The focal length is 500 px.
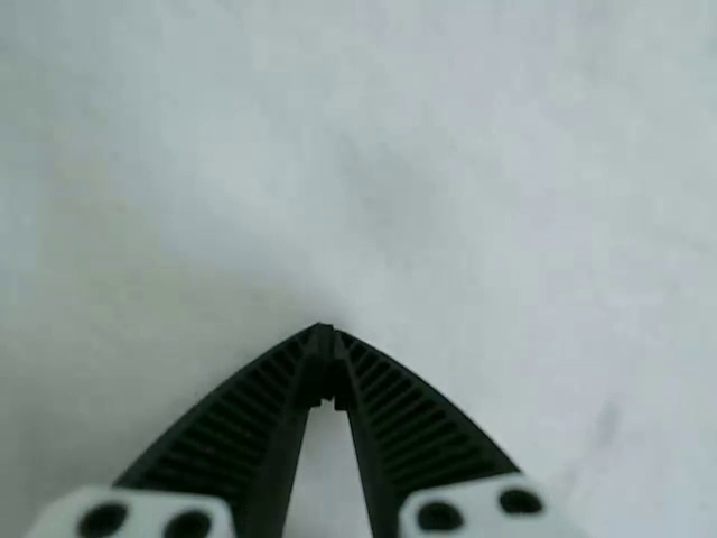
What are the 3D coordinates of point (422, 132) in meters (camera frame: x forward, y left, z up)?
(0.118, -0.015, 0.032)

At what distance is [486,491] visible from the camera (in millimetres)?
77

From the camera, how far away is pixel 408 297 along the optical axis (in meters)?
0.123

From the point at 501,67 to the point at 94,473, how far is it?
14.2cm

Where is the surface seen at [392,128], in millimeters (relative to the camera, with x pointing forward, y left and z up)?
(118, -8, 33)

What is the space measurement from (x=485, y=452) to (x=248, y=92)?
0.305 ft

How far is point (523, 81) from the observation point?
0.378 ft

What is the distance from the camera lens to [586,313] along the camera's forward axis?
0.395 ft

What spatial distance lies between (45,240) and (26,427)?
49 millimetres

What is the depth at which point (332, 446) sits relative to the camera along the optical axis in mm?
127

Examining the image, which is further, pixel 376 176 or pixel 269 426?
pixel 376 176

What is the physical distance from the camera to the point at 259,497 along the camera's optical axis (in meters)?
0.081

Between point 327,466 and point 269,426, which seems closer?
point 269,426

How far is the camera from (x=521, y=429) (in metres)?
0.124

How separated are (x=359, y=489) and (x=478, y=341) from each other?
0.048m

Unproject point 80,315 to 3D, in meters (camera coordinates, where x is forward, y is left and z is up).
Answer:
(0.128, 0.070, -0.012)

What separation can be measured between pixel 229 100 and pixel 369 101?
3.3 cm

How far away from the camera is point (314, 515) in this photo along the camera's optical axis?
13.0 centimetres

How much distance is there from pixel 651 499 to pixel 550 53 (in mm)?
109

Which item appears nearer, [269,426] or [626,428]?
[269,426]

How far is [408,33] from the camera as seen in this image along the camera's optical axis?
0.115 metres
